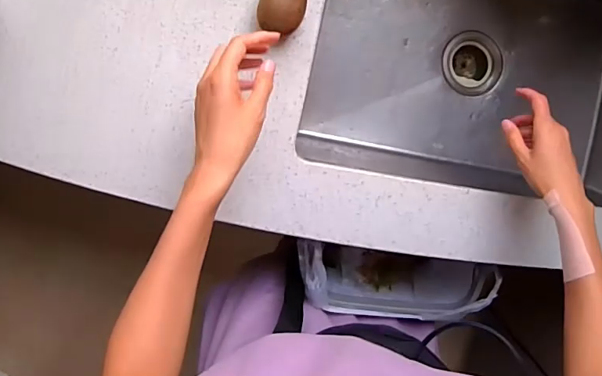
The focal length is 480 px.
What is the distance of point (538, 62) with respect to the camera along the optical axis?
77.4 cm

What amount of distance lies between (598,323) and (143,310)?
0.414 metres

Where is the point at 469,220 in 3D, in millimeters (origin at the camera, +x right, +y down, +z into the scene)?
(212, 45, 588)

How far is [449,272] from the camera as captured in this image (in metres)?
0.852

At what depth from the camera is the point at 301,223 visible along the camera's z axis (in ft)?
1.911

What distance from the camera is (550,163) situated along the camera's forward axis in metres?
0.464

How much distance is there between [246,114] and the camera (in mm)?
417

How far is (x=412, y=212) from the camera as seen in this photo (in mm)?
583

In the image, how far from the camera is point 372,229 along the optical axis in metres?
0.589

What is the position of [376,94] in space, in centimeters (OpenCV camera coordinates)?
(12.2, -15.0, 76.5)

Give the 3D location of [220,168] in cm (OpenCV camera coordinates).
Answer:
(-6.9, -1.5, 41.0)

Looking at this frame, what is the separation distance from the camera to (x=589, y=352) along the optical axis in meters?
0.380

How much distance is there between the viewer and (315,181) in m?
0.571
